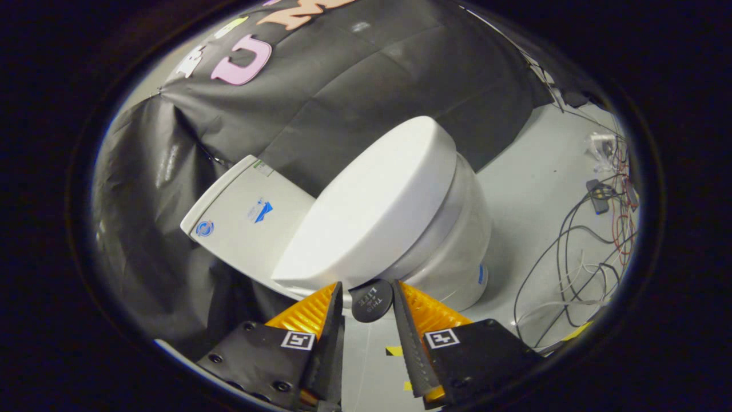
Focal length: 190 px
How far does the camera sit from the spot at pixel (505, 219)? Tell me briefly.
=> The camera is 481mm from the spot at pixel (505, 219).
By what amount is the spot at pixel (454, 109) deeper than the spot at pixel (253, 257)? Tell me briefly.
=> It's 143mm deeper.
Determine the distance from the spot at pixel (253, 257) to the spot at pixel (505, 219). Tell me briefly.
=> Around 724mm, point to point.
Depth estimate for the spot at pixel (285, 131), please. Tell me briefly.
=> Approximately 587mm.
